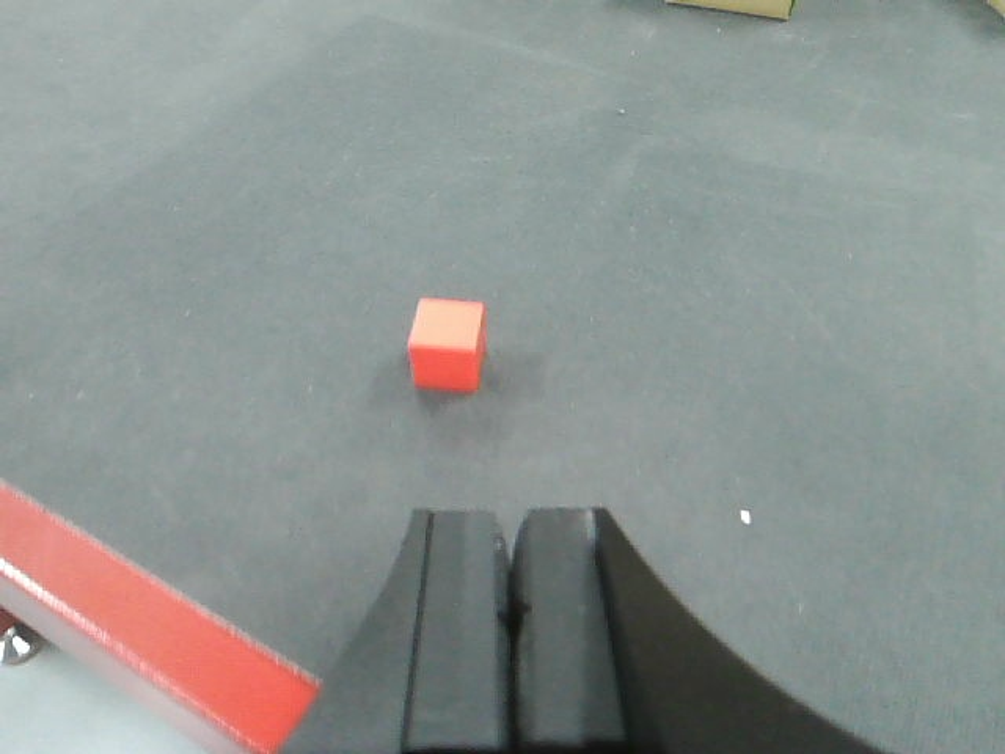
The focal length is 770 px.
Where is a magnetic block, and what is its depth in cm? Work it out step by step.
Pixel: (448, 329)
Opposite edges: (444, 390), (450, 301)
Size in pixels = √((450 - 444)² + (390 - 301)²) = 89 px
Real size ≈ 4.9 cm
Depth = focal length × real size / size in pixels = 770 × 4.9 / 89 = 42.4 cm
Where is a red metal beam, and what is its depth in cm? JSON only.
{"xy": [211, 679], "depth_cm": 31.7}
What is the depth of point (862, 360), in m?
0.436
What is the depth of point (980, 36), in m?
0.687
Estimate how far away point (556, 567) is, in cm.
10.4
